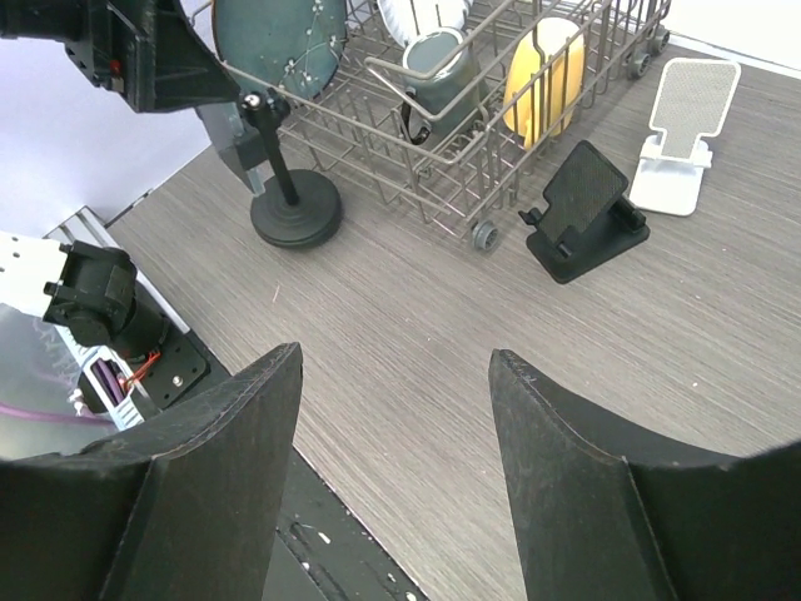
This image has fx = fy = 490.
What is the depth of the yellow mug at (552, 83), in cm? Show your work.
True span ≈ 7.8 cm
Endpoints: (508, 77), (580, 88)
Apparent span = √((580 − 508)² + (88 − 77)²) = 73 px
Depth = focal length × true span ÷ apparent span = 490 × 7.8 ÷ 73 = 52.4 cm
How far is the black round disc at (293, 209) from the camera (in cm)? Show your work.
True span ≈ 11.7 cm
Endpoints: (250, 209), (342, 209)
Apparent span = 342 − 250 = 92 px
Depth = focal length × true span ÷ apparent span = 490 × 11.7 ÷ 92 = 62.3 cm
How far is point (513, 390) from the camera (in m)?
0.116
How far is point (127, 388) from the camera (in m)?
0.564
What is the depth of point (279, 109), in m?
0.462
